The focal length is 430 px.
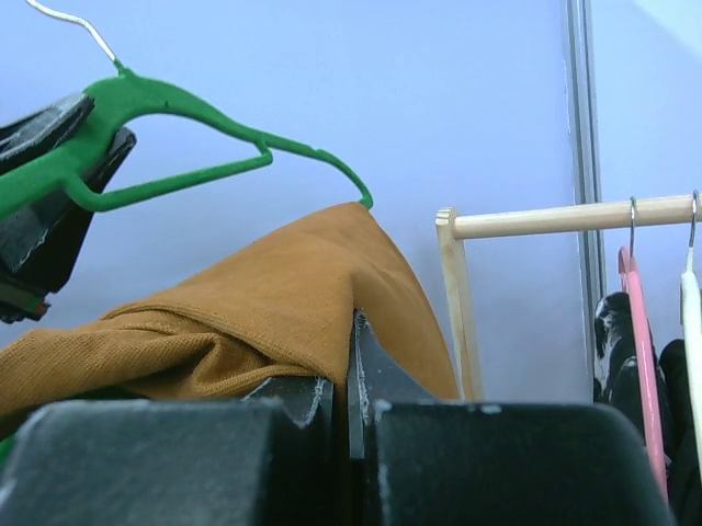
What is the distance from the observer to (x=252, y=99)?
541mm

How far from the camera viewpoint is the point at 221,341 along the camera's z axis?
0.341 feet

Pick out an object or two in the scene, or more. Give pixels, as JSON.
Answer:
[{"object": "trousers", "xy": [264, 297]}, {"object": "hanger", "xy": [166, 104]}]

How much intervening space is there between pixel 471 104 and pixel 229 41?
14.34 inches

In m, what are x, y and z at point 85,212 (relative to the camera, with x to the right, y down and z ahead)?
(-0.118, -0.023, 0.190)

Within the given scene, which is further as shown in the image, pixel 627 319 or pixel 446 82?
pixel 446 82

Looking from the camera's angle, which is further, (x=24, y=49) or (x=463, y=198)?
(x=463, y=198)

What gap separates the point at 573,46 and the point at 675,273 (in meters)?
0.401

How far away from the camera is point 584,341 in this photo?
82.7 cm

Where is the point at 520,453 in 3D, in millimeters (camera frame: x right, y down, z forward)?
(13, 14, 32)

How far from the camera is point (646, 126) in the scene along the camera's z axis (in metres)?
0.666

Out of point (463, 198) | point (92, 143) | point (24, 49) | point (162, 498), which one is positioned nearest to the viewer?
point (162, 498)

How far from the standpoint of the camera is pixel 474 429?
0.108 ft

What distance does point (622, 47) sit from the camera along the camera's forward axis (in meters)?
0.661

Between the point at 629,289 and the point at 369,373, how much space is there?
43.2cm

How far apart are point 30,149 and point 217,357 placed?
13.7 centimetres

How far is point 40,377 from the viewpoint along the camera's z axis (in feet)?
0.313

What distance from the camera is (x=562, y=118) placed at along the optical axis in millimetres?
729
